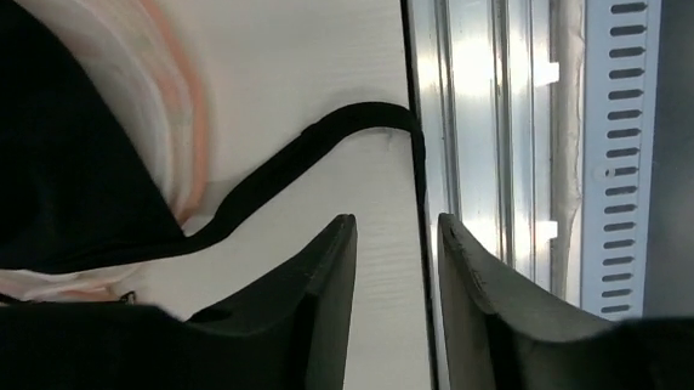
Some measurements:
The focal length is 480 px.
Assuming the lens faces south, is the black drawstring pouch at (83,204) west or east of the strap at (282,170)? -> East.
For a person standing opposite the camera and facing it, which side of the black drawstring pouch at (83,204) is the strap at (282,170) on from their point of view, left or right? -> Left.
